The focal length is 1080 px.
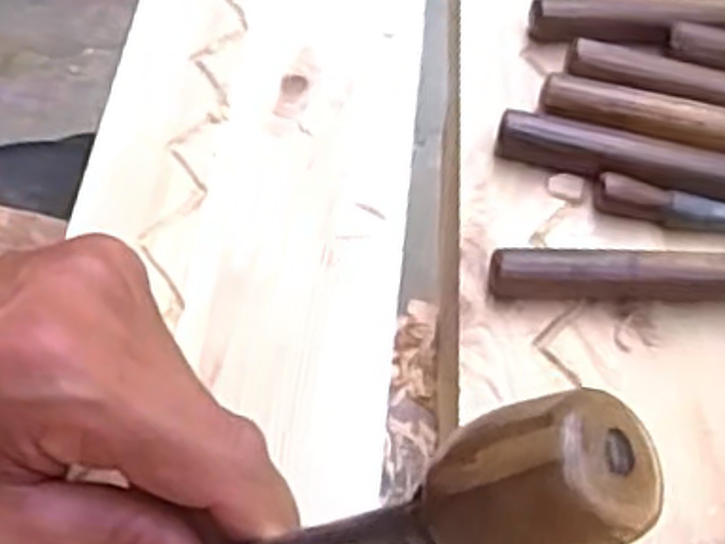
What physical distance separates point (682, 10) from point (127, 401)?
30.3cm

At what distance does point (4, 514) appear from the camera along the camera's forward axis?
255mm

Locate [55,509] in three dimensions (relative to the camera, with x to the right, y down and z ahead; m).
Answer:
(-0.073, 0.056, 0.260)

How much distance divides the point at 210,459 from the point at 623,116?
0.775ft

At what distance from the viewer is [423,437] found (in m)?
0.409

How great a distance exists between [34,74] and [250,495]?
105.1 centimetres

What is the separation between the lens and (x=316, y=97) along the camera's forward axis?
0.421 meters

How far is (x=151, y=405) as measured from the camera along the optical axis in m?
0.245

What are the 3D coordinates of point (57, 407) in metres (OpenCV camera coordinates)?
(-0.067, 0.029, 0.237)

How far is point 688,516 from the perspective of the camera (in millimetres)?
351

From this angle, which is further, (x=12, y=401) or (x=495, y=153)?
(x=495, y=153)

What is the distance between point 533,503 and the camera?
0.175 meters

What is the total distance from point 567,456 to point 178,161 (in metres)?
0.260

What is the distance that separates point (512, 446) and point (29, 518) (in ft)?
0.436

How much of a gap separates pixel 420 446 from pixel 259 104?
144 mm

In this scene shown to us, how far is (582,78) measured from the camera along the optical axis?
419 mm

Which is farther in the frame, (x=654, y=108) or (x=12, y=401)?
(x=654, y=108)

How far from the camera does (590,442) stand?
175mm

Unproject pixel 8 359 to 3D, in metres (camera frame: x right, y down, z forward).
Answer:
(-0.078, 0.019, 0.237)

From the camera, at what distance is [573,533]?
0.570 feet
